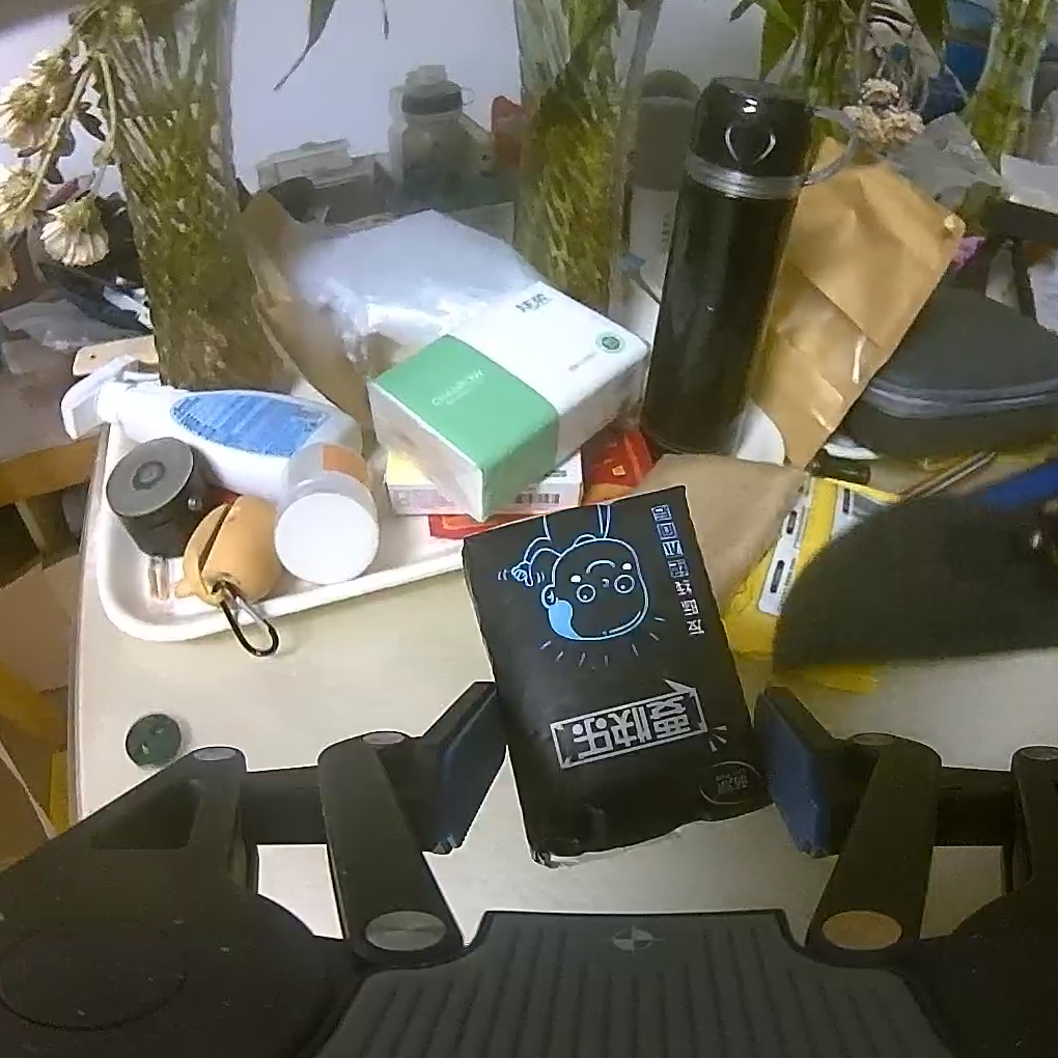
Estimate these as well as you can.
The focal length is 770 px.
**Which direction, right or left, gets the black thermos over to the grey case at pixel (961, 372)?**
right

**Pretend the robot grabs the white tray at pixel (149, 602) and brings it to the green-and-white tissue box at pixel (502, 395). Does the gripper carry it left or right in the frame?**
right

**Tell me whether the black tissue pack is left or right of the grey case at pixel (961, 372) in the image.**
left

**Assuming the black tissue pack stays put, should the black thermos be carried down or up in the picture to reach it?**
down

